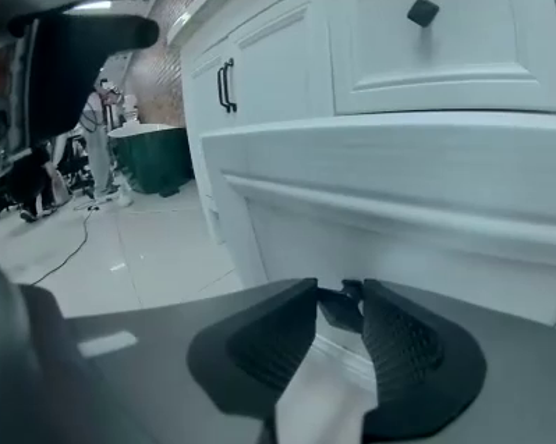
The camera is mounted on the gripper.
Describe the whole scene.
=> A dark gripper with two textured fingers is in front of white panelled cabinets, and one of the drawers or panels low down is tilted outward. To the left, a shiny pale tiled floor leads to a large green tub with a light rim, a brick-patterned wall and people in the background. A dark cable runs across the floor.
Estimate depth: the small dark knob at pixel 339,305. I need it in centimetres. Digits only.
=> 11.9
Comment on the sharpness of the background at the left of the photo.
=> The background at the left is somewhat blurry and lacks fine detail.
What's the length of the vector from the small dark knob at pixel 339,305 to the spot at 262,155? I need it in centimetres. Digits only.
=> 9.7
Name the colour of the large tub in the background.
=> Dark green
